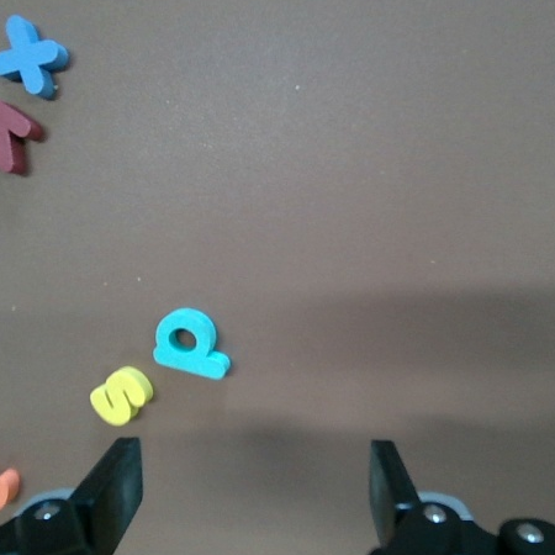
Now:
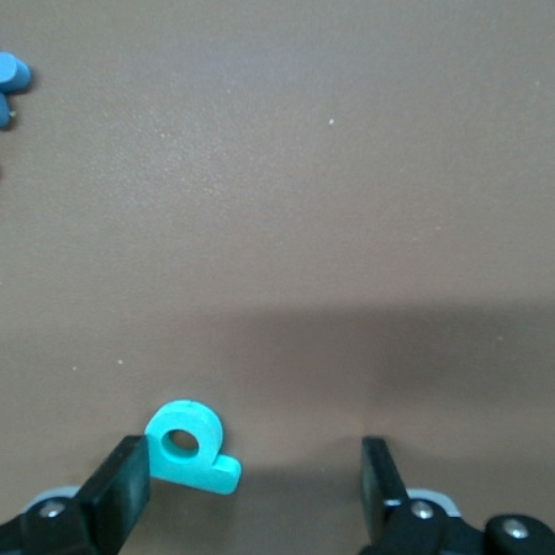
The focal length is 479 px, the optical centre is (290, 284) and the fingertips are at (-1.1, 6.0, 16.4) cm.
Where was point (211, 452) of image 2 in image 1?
[206, 347]
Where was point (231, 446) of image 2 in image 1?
[223, 346]
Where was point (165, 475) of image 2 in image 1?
[171, 363]
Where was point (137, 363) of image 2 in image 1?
[152, 280]
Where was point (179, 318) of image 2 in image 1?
[183, 246]
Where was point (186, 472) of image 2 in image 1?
[187, 362]
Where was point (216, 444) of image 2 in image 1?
[210, 342]
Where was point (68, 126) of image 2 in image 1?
[97, 95]
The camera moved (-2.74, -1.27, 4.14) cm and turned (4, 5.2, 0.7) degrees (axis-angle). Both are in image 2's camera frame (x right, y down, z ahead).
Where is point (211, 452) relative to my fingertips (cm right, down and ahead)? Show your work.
Match in image 1: (206, 347)
Lens distortion: small
Corrected for the turn = (206, 347) rotated by (-4, -5.2, -0.7) degrees = (160, 384)
Shift in y = 384 - 452 = -68 px
Pixels from centre = 384 - 284 = 100 px
Depth = (focal length × move down - pixels from centre × move ahead) / shift = (479 × (-1.27) - 100 × 4.14) / (-68) = (-608.33 - 414) / (-68) = -1022.33 / (-68) = 15.0 cm
Right of the camera = (x - centre x) × depth / focal length = (211 - 290) × 15.0 / 479 = -2.5 cm
Down from the camera = (y - centre y) × depth / focal length = (452 - 284) × 15.0 / 479 = 5.3 cm
From the fingertips = (right, down, depth) - fingertips = (-2.5, 5.3, 15.0) - (-1.1, 6.0, 16.4) = (-1.4, -0.7, -1.4) cm
Between the fingers? yes
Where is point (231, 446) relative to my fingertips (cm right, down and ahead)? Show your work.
Match in image 1: (223, 346)
Lens distortion: small
Corrected for the turn = (223, 346) rotated by (-4, -5.2, -0.7) degrees = (178, 383)
Shift in y = 383 - 446 = -63 px
Pixels from centre = 383 - 284 = 99 px
Depth = (focal length × move down - pixels from centre × move ahead) / shift = (479 × (-1.27) - 99 × 4.14) / (-63) = (-608.33 - 409.86) / (-63) = -1018.19 / (-63) = 16.2 cm
Right of the camera = (x - centre x) × depth / focal length = (231 - 290) × 16.2 / 479 = -2.0 cm
Down from the camera = (y - centre y) × depth / focal length = (446 - 284) × 16.2 / 479 = 5.5 cm
From the fingertips = (right, down, depth) - fingertips = (-2.0, 5.5, 16.2) - (-1.1, 6.0, 16.4) = (-0.9, -0.5, -0.2) cm
Between the fingers? yes
